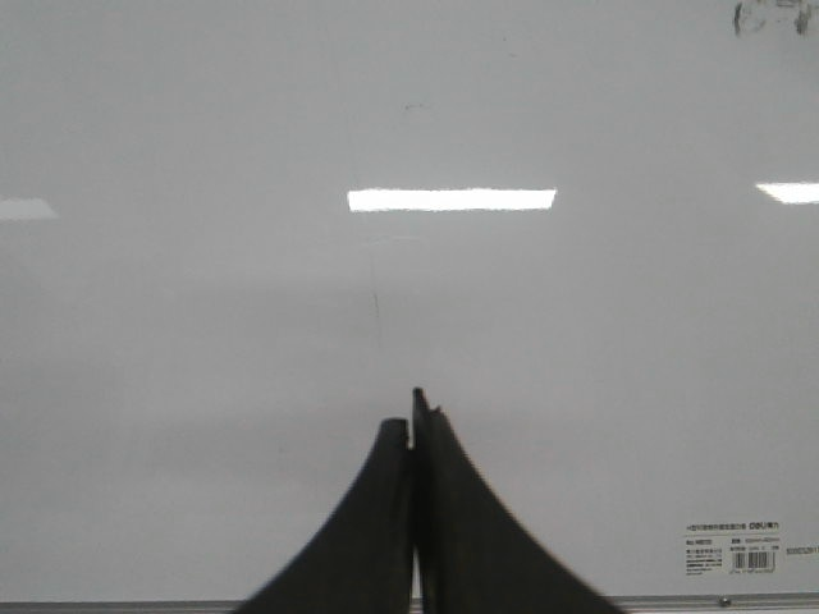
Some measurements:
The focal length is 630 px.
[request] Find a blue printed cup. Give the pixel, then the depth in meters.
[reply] I can't find the blue printed cup in this picture.
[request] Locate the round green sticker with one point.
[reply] I can't find the round green sticker in this picture.
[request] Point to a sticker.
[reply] column 747, row 548
